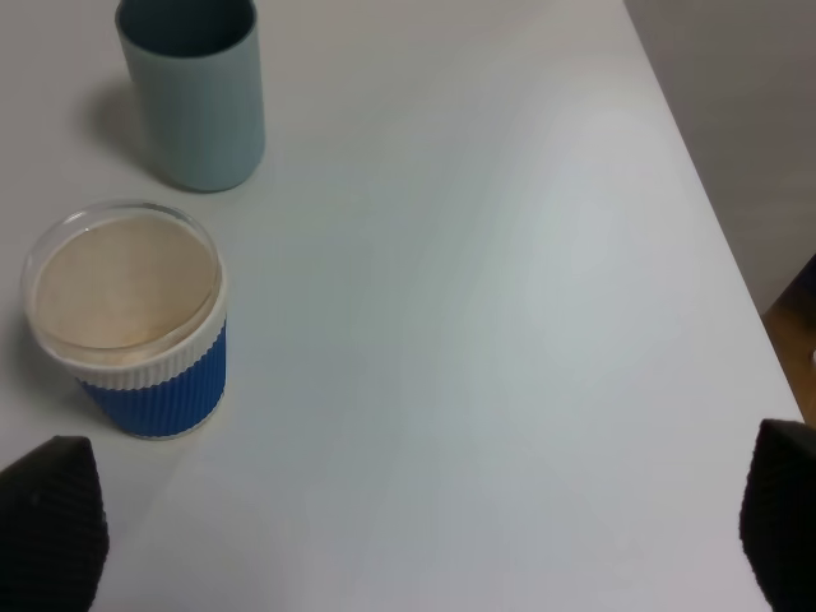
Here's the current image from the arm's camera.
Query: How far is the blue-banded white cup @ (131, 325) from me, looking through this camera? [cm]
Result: 33.5cm
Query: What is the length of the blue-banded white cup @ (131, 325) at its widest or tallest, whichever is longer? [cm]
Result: 10.0cm
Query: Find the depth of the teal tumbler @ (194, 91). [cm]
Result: 38.1cm
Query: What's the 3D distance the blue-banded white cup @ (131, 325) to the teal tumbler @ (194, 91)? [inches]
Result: 4.8in
